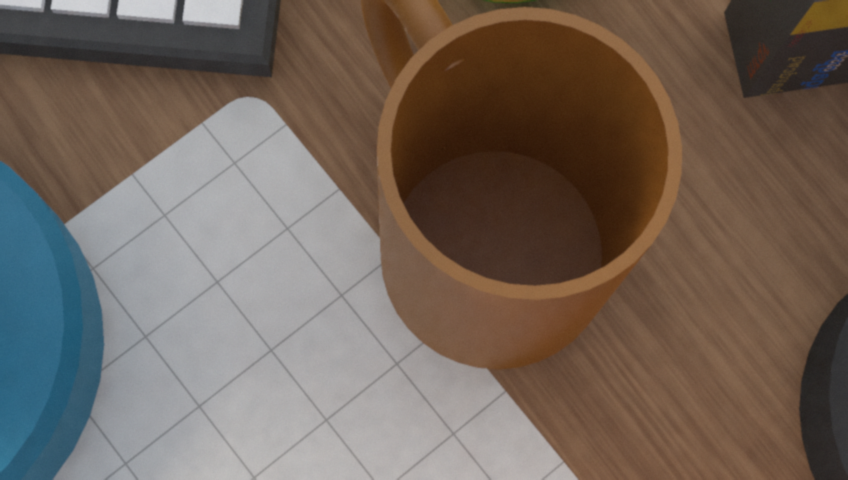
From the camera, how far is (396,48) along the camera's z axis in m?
0.366

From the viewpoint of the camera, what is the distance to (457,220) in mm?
391

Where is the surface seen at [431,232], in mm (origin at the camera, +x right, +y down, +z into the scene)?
(2, -2, 390)

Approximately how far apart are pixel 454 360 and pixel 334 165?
0.068 meters

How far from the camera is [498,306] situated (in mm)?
298

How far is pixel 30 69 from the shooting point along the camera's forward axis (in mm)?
403

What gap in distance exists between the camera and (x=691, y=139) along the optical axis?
40.3 centimetres

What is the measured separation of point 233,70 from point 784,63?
0.158m

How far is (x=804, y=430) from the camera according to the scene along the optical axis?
1.232ft

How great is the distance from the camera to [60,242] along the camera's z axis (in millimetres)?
358

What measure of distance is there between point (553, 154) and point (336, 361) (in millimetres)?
85

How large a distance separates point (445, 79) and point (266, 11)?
0.092 m

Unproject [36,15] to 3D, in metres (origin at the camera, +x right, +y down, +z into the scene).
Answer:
(-0.112, -0.065, 0.392)

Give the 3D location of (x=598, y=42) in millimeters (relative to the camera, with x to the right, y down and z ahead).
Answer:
(39, -44, 303)

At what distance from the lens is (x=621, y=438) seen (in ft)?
1.250

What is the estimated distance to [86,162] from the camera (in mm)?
397

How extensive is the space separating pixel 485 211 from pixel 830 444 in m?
0.114
